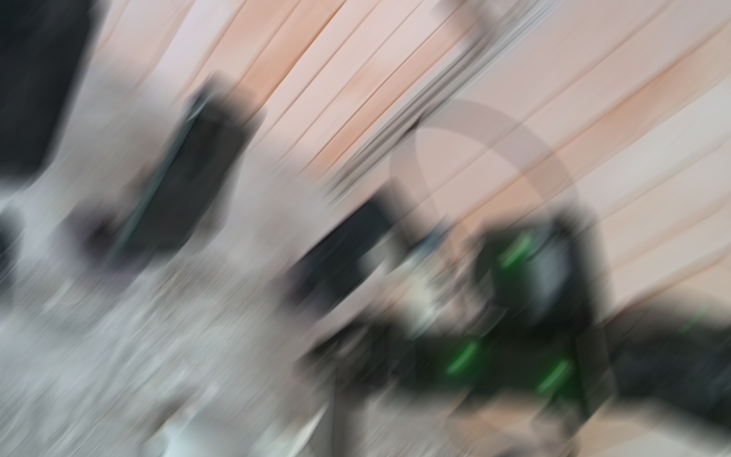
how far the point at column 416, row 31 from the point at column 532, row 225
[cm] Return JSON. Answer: {"estimate_cm": 60.8}
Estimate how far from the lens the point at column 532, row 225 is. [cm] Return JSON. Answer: {"estimate_cm": 36.2}
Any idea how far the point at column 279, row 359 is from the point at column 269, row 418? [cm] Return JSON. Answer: {"estimate_cm": 7.9}
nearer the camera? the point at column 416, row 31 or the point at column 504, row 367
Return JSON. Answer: {"estimate": "point at column 504, row 367"}
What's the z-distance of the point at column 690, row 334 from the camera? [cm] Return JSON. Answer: {"estimate_cm": 34.8}
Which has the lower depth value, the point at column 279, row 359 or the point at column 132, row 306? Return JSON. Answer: {"estimate": "point at column 132, row 306"}
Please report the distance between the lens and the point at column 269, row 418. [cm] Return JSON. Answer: {"estimate_cm": 45.4}
